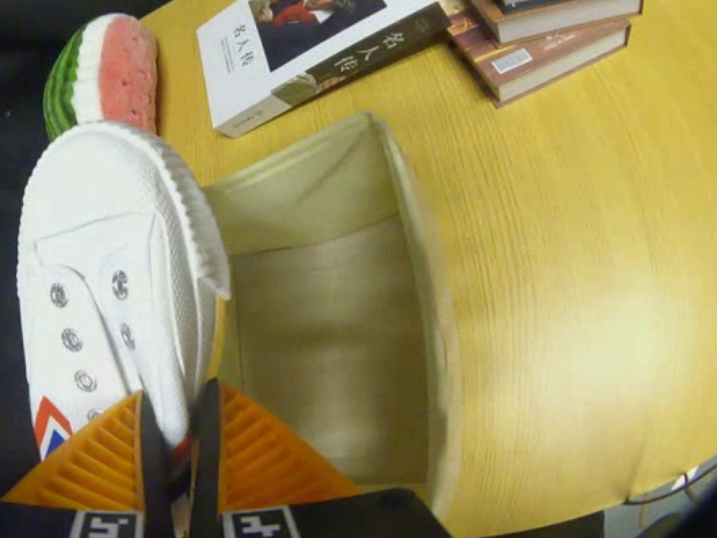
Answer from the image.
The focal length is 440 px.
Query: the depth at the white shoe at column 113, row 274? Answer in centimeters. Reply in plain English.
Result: Roughly 12.2 centimetres from the viewpoint.
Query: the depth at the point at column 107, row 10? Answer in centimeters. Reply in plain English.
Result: Roughly 56.8 centimetres from the viewpoint.
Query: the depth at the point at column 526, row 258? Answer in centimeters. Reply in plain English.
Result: Roughly 35.7 centimetres from the viewpoint.
